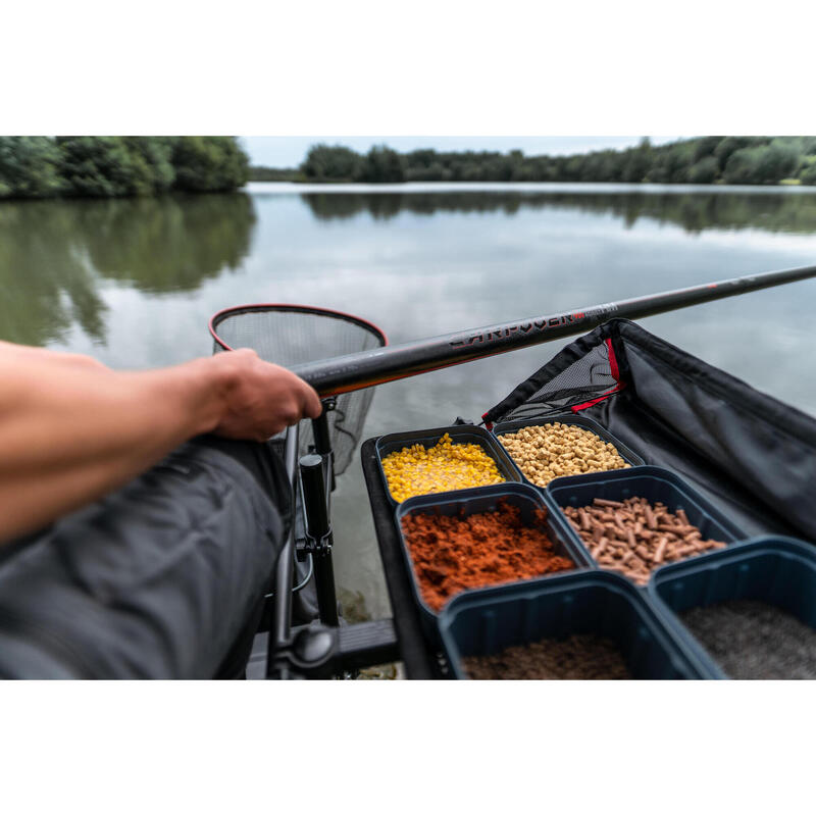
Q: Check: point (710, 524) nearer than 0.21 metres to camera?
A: no
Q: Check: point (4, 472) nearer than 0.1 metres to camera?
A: no
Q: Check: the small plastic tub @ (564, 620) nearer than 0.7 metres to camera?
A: yes
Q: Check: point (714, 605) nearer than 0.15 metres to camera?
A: no
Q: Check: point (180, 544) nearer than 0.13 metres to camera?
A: no
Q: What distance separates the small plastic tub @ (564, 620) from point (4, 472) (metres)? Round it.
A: 0.26 metres
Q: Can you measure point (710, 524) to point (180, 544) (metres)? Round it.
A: 0.31 metres
